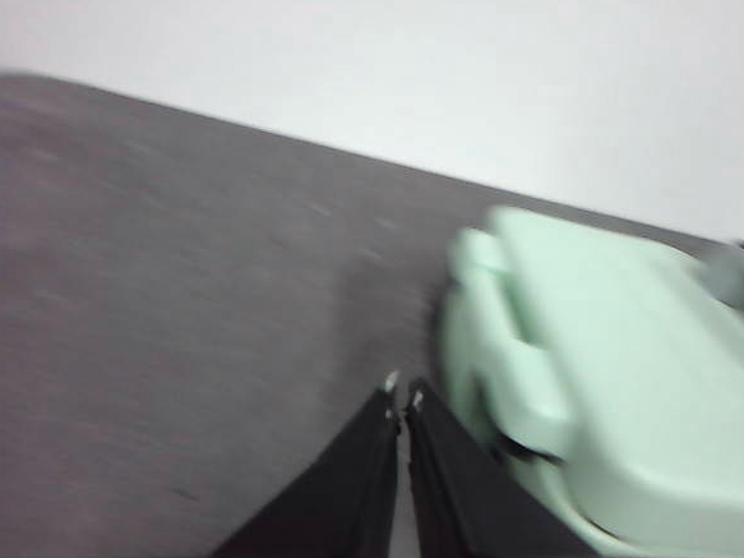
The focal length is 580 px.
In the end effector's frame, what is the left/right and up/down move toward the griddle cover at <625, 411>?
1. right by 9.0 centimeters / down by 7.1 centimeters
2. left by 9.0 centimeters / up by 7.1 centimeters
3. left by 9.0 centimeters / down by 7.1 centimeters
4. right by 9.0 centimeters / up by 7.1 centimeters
1. right by 9.0 centimeters / down by 7.1 centimeters
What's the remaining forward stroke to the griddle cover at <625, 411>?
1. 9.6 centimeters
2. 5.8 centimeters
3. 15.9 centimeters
1. 9.6 centimeters
